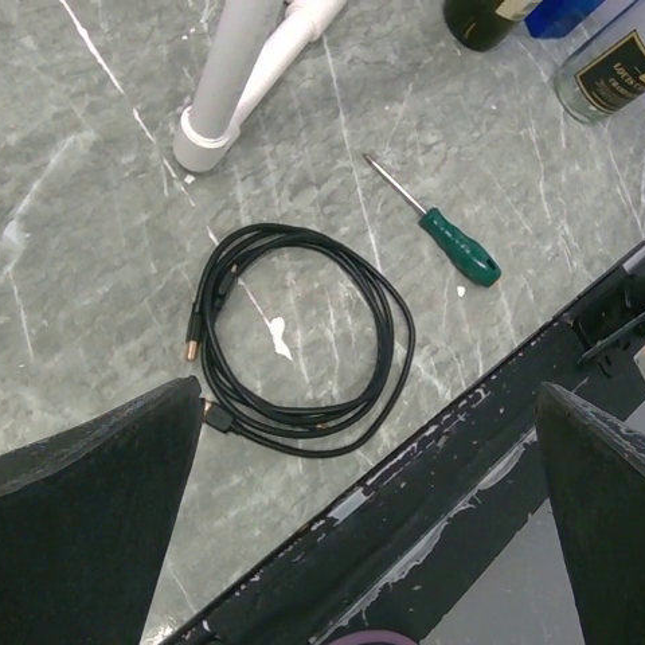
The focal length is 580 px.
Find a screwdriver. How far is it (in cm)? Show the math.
Location: (473, 261)
Opposite edges: (365, 153), (493, 281)
Apparent size = √((493 − 365)² + (281 − 153)²) = 181 px
Real size ≈ 15.9 cm
Depth = focal length × real size / apparent size = 580 × 15.9 / 181 = 51.0 cm
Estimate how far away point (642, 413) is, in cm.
59.4
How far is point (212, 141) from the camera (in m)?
0.39
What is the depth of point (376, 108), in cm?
52.7
